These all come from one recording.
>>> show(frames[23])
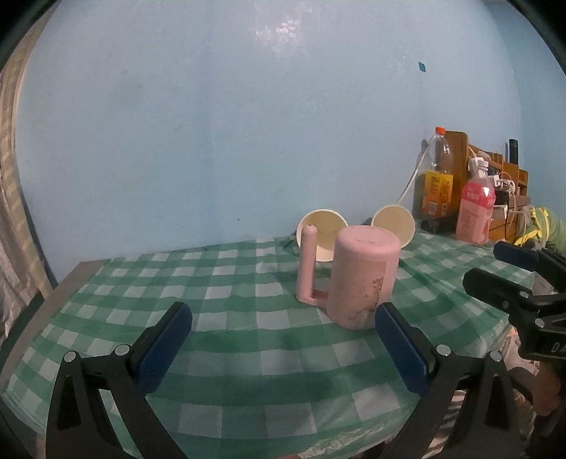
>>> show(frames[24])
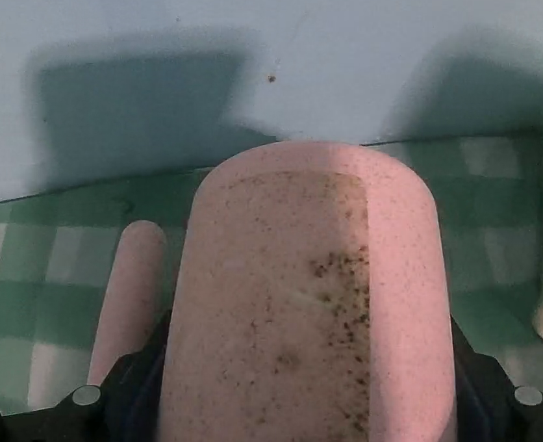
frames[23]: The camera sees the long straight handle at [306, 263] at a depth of 238 mm.
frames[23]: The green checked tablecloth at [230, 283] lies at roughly 295 mm from the camera.
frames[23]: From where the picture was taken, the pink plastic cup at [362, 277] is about 185 mm away.
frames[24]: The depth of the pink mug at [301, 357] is 71 mm.
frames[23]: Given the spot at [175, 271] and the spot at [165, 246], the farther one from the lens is the spot at [165, 246].
